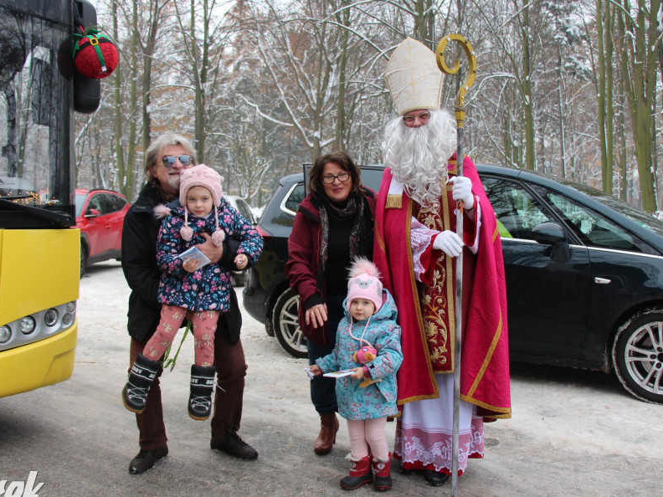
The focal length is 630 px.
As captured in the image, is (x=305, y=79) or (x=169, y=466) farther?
(x=305, y=79)

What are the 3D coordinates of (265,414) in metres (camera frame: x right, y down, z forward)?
(-0.47, 1.19, 4.51)

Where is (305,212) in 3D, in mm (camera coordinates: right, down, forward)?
(-150, -208, 3577)

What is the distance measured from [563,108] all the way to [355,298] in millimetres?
31003

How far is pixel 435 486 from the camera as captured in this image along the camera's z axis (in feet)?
11.0

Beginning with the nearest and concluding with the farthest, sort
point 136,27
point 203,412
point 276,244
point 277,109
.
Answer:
point 203,412, point 276,244, point 136,27, point 277,109

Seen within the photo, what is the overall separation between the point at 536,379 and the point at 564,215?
143 cm

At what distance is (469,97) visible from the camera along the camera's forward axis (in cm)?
2079

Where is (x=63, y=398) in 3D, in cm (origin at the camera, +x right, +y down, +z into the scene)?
(-206, 115, 484)

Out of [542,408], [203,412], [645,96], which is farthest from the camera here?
[645,96]

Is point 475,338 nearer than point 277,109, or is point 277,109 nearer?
point 475,338

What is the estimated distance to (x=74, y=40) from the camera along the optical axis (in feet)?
13.5

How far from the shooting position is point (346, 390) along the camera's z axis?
325cm

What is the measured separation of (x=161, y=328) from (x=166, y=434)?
94 centimetres

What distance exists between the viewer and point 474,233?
3258 mm

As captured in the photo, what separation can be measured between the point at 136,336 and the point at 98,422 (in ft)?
4.16

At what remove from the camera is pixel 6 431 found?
416 centimetres

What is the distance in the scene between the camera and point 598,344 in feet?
16.1

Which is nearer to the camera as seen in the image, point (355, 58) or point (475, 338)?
point (475, 338)

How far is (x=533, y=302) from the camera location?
5.04 metres

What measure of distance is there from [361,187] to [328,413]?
1.37 metres

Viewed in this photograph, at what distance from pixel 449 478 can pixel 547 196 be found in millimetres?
2741

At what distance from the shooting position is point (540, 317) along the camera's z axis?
5.02m
